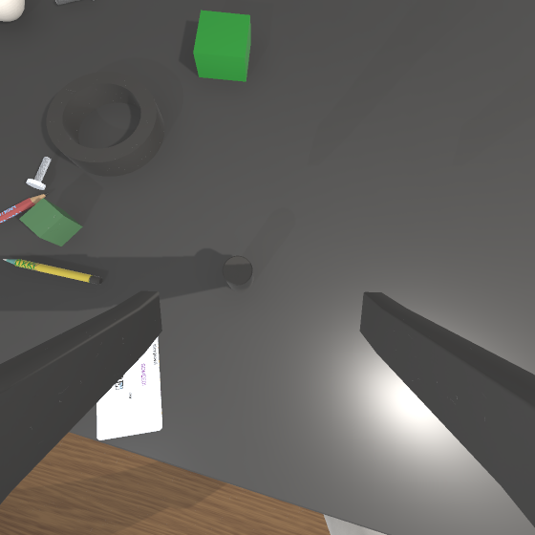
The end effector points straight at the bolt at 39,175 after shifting 9 inches to the left and 3 inches up.
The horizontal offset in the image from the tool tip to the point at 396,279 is 5 inches to the right.
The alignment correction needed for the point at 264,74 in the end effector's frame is 0 inches to the right and 8 inches up.
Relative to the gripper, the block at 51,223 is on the left.
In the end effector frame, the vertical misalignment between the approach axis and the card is 4 inches down.
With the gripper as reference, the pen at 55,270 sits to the left.
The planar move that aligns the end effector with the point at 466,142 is 9 inches to the right and 5 inches up.
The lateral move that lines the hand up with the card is 4 inches to the left.
